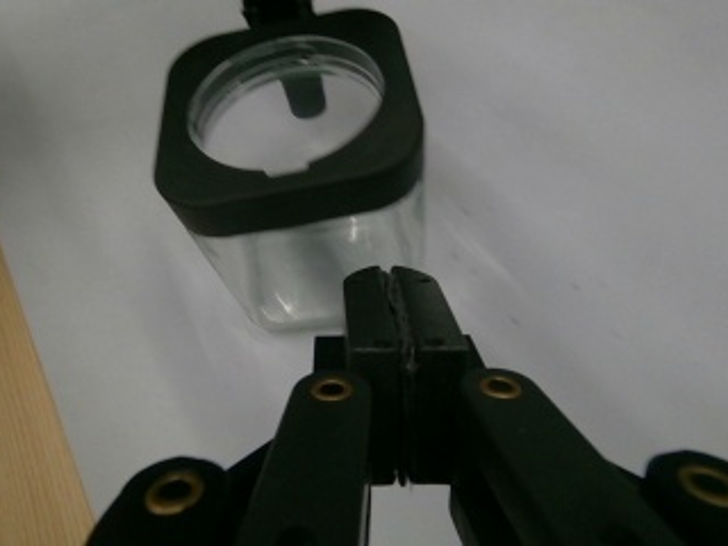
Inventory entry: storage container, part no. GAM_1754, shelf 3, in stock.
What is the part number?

The part number is GAM_1754.

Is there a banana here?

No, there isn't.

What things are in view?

A clear jar with a black rim, a black gripper, a white surface and a wooden edge.

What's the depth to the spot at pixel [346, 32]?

15.1 centimeters

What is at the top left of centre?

It is a clear container with a black, rounded-square top.

